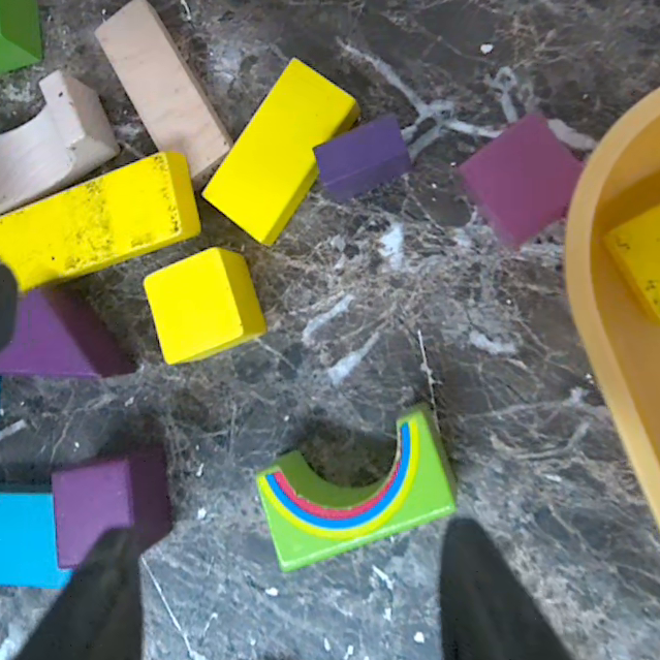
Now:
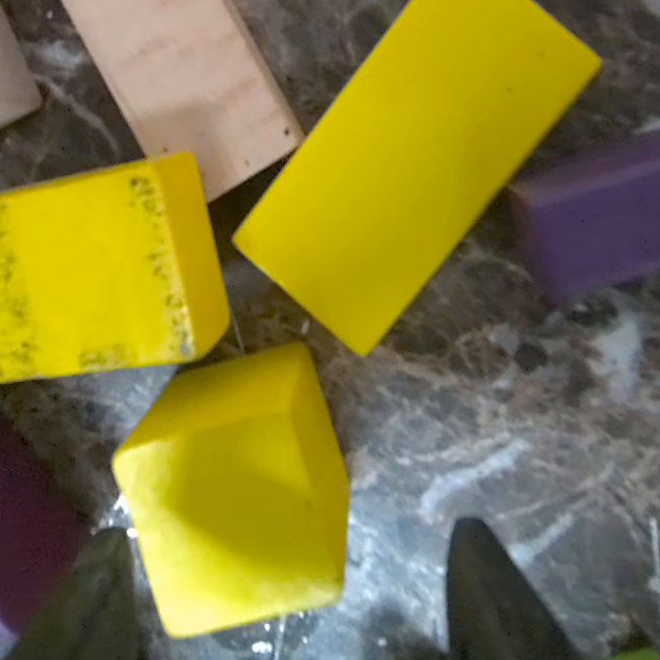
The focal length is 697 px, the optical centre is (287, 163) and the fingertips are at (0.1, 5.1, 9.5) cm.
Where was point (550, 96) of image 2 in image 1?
[334, 116]
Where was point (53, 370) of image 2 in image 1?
[119, 252]
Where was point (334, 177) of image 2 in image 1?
[245, 160]
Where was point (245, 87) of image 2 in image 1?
[206, 126]
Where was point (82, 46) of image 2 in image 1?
[139, 121]
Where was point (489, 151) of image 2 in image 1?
[310, 141]
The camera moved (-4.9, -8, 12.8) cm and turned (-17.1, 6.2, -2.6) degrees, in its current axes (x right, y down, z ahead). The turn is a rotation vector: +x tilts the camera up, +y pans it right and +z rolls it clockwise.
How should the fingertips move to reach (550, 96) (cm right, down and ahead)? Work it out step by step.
Match in image 1: (334, 116)
Lens distortion: small
With the camera's turn undone = (334, 116) rotated by (17.1, -6.2, 2.6) degrees = (266, -103)
Parallax in x = 266 - 550 = -284 px
Pixels from centre = 266 - 287 = -21 px
Depth = (focal length * move right - pixels from centre * move ahead) / parallax = (697 * (-4.9) - (-21) * 12.8) / (-284) = (-3415.3 - (-268.8)) / (-284) = -3146.5 / (-284) = 11.1 cm
Right of the camera = (x - centre x) * depth / focal length = (550 - 287) * 11.1 / 697 = 4.2 cm
Down from the camera = (y - centre y) * depth / focal length = (96 - 163) * 11.1 / 697 = -1.1 cm
From the fingertips = (right, down, depth) - fingertips = (4.2, -1.1, 11.1) - (0.1, 5.1, 9.5) = (4.1, -6.2, 1.6) cm
Between the fingers? no
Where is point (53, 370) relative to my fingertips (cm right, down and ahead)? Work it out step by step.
Match in image 1: (119, 252)
Lens distortion: small
With the camera's turn undone = (119, 252) rotated by (17.1, -6.2, 2.6) degrees = (35, 32)
Parallax in y = 32 - 370 = -338 px
Pixels from centre = 32 - 163 = -131 px
Depth = (focal length * move down - pixels from centre * move ahead) / parallax = (697 * (-8) - (-131) * 12.8) / (-338) = (-5576 - (-1676.8)) / (-338) = -3899.2 / (-338) = 11.5 cm
Right of the camera: about -3.9 cm
Down from the camera: about 3.2 cm
From the fingertips = (right, down, depth) - fingertips = (-3.9, 3.2, 11.5) - (0.1, 5.1, 9.5) = (-4.0, -1.9, 2.0) cm
Between the fingers? no
